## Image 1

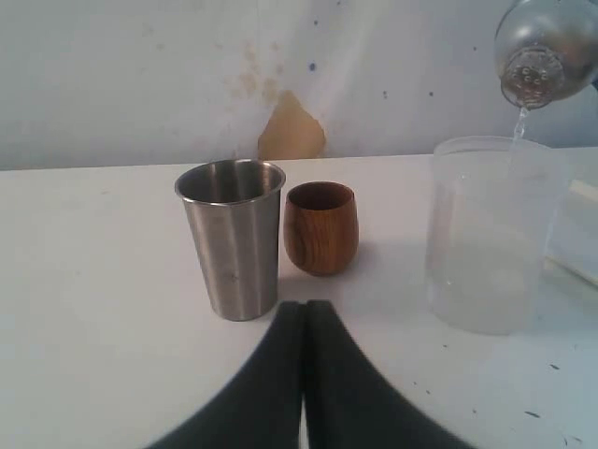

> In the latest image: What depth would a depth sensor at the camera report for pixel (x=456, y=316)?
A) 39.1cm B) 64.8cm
A
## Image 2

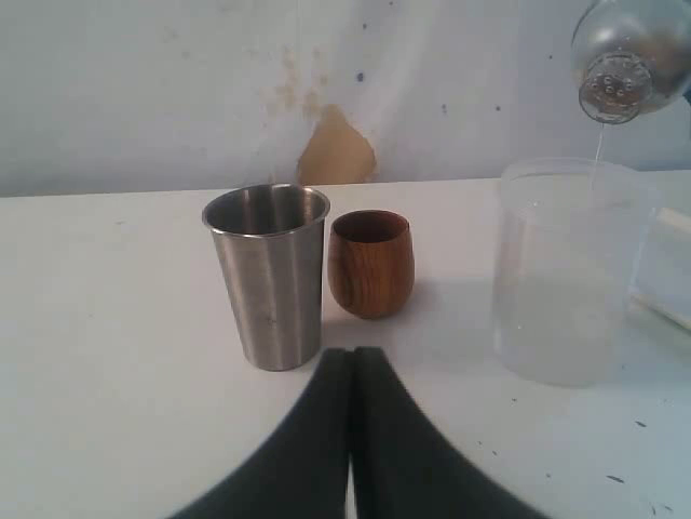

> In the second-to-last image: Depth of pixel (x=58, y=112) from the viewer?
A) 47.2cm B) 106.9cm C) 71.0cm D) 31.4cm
C
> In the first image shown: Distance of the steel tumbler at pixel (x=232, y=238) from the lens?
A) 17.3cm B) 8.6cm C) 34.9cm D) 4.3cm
C
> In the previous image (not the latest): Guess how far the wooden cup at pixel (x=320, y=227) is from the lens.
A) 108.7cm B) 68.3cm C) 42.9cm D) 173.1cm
C
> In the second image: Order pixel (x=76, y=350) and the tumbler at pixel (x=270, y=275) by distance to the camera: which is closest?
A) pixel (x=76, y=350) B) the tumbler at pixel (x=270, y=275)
B
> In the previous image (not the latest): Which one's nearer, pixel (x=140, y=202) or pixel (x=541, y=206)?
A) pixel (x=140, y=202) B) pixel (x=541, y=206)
B
